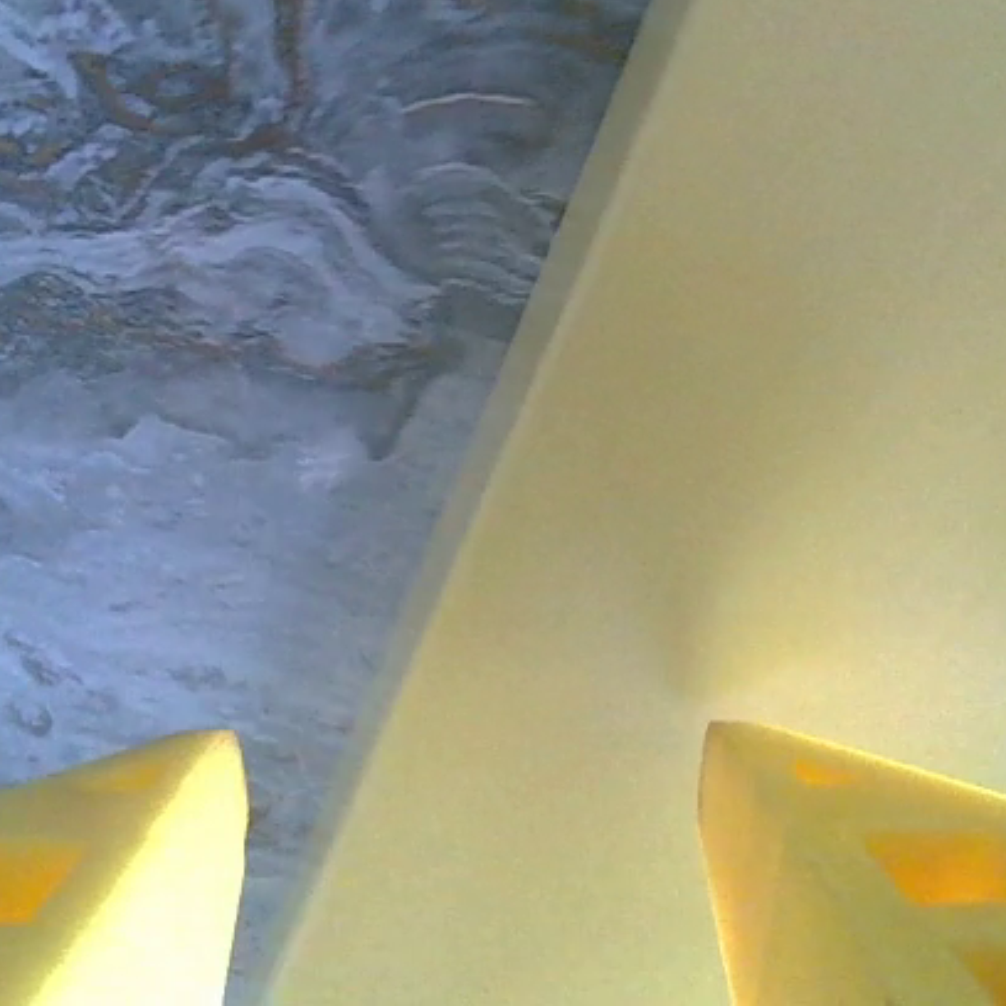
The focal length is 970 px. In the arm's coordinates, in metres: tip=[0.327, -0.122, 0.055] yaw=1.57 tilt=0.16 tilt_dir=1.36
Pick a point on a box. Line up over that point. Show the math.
Box: at (837, 366)
Going straight down, the gripper lands at: (419, 539)
Error right in the image ≈ 0.048 m
Error up in the image ≈ 0.027 m
Image right, in the arm's axes = (cos(yaw), sin(yaw)) = (cos(1.57), sin(1.57)) = (0.001, 1.000)
Image up, in the arm's axes = (-sin(yaw), cos(yaw)) = (-1.000, 0.001)
Move = error right × image right + error up × image up = 0.048 × (0.001, 1.000) + 0.027 × (-1.000, 0.001) = (-0.027, 0.048) m
Goal = tip + move = (0.327, -0.122) + (-0.027, 0.048) = (0.300, -0.074) m
Distance to move = √((-0.027)² + 0.048²) = 0.055 m
Already lined up (within 0.02 m)? 0.055 ≥ 0.02, so no
